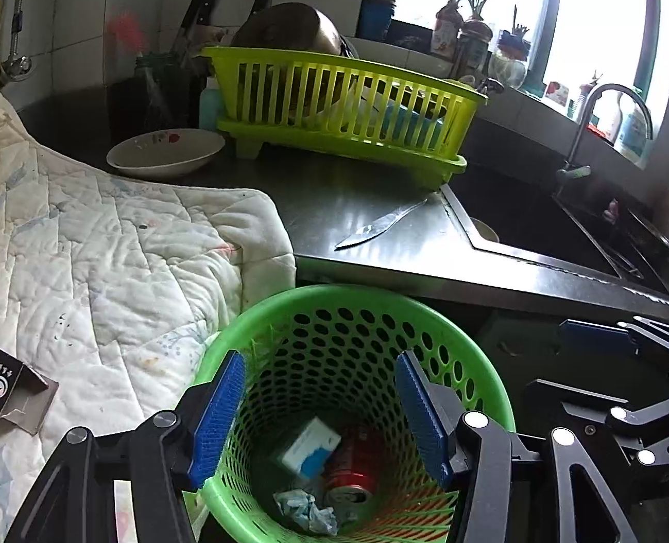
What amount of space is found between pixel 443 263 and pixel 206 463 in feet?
1.041

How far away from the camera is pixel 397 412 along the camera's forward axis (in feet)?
1.223

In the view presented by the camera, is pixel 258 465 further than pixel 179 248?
Yes

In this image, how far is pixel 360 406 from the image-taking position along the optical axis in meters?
0.413

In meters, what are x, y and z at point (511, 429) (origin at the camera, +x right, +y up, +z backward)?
(0.155, -0.136, -0.220)

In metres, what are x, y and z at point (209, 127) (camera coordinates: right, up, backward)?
(-0.222, 0.261, -0.501)

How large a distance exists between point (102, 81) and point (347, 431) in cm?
75.3

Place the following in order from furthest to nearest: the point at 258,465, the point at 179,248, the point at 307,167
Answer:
the point at 307,167 → the point at 258,465 → the point at 179,248

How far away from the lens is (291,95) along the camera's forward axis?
0.393 meters

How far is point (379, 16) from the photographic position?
557mm

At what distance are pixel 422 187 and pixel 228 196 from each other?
32.0 cm

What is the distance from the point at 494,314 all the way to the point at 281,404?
0.297 meters

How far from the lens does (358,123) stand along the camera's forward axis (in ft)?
1.409

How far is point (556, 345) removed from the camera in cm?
39.2

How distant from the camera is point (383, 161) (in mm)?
464

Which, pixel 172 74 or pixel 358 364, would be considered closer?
pixel 358 364

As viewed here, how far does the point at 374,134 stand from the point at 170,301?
36.4 cm

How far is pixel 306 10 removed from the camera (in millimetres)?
351

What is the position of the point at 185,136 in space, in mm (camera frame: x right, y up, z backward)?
(-250, 231, -461)

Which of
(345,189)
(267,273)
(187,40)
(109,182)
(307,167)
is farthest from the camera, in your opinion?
(187,40)

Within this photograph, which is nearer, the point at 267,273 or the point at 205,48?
the point at 267,273

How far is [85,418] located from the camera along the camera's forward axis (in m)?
0.130

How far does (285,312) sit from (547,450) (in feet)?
0.822
